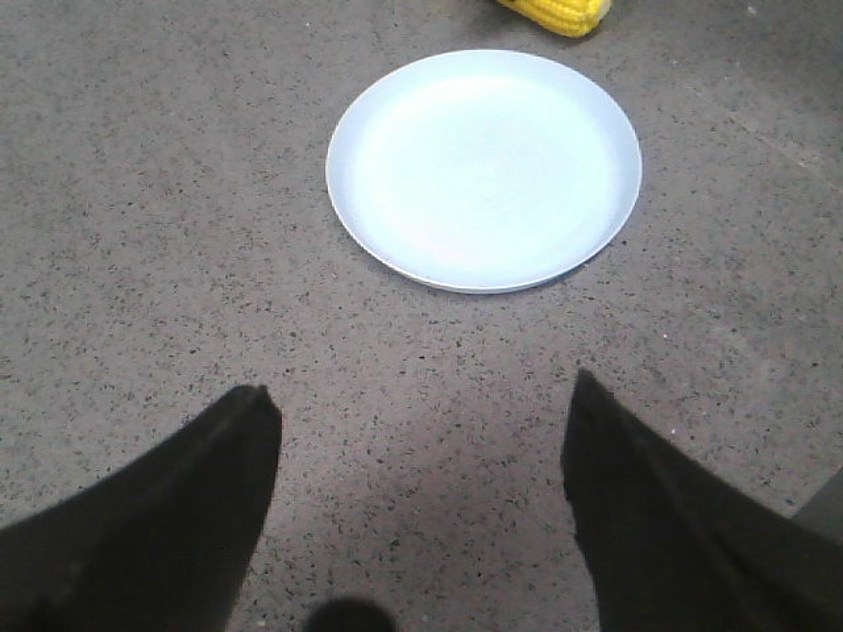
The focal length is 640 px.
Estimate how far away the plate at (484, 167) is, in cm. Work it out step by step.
Physical size ≈ 18.1 cm
Opposite edges: (327, 171), (640, 171)
Size in pixels = 640 - 327 = 313 px
Distance = focal length × physical size / size in pixels = 640 × 18.1 / 313 = 37.0 cm
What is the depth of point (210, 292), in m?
0.36
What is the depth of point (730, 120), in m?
0.41
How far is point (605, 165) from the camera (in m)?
0.39
